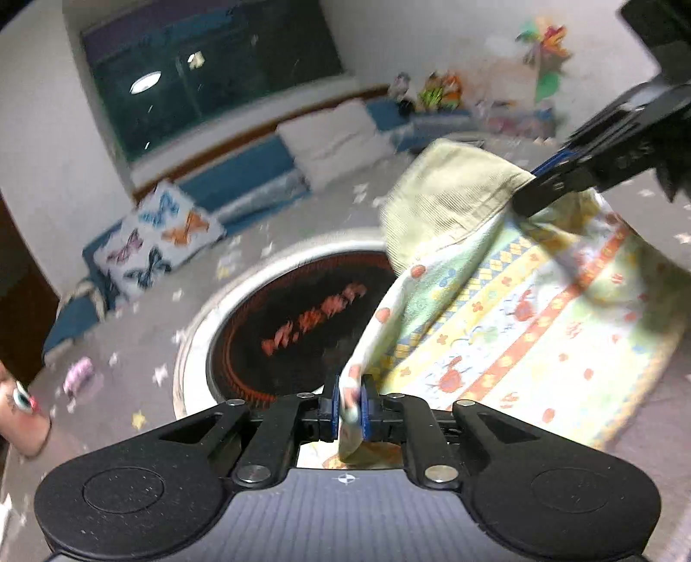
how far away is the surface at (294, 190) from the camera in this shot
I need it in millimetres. 1867 millimetres
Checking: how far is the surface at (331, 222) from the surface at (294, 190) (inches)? 60.8 inches
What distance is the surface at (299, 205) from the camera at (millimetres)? 573 millimetres
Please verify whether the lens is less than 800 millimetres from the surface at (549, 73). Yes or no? no
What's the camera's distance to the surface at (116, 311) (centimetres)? 49.3 centimetres
